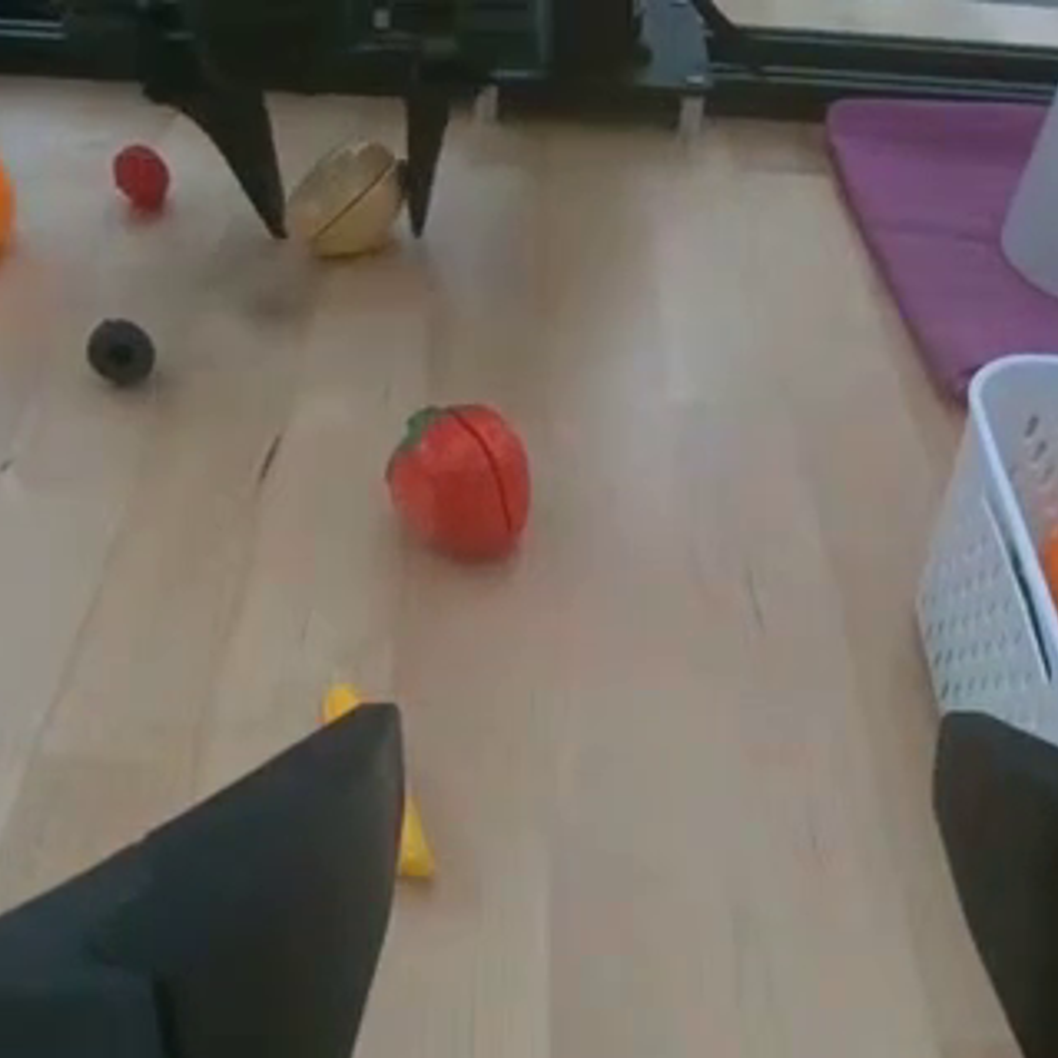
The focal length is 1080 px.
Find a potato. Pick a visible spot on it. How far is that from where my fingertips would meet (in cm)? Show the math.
Where the fingertips would meet: pixel (680, 774), depth ≈ 10.9 cm
Potato: pixel (353, 197), depth ≈ 44.6 cm
Ahead = object depth - fingertip depth = 44.6 - 10.9 = 33.7 cm
Right of the fingertips ≈ -10.3 cm
Down from the fingertips ≈ -18.2 cm
Straight-line distance = √(ahead² + right² + down²) = √(33.7² + (-10.3)² + (-18.2)²) = 39.7 cm
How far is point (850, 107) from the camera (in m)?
0.565
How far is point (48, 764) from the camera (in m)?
0.294
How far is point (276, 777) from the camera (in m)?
0.085
